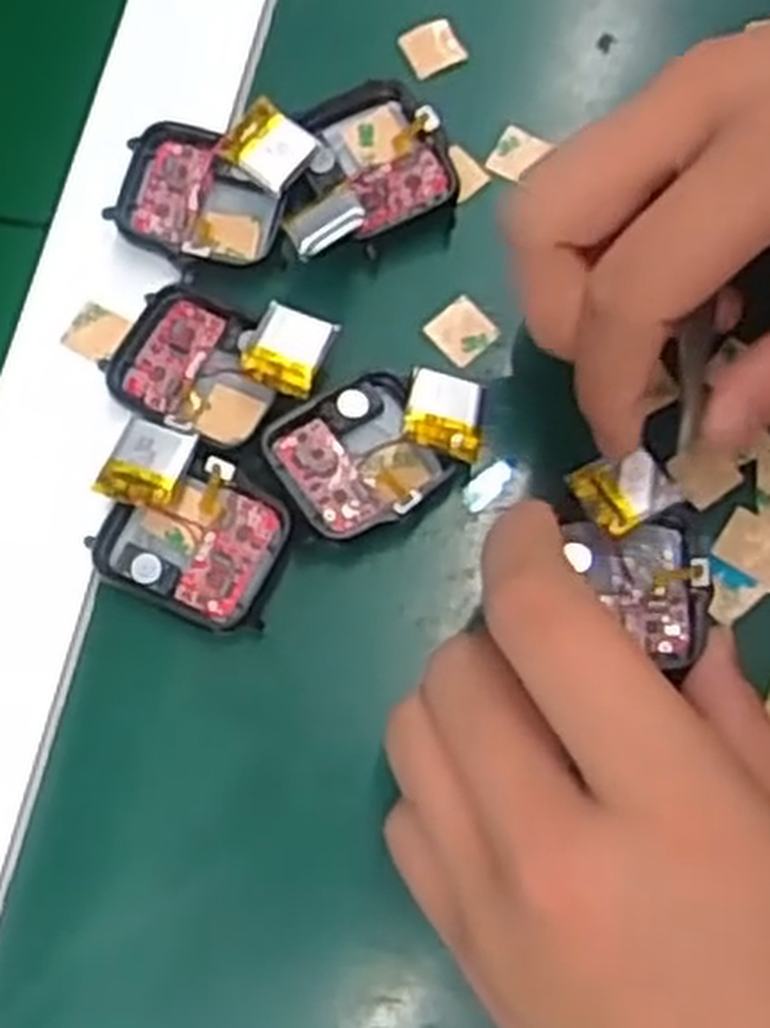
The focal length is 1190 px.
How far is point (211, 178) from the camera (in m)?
0.311
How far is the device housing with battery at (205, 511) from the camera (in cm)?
29.0
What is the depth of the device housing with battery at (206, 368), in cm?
30.1
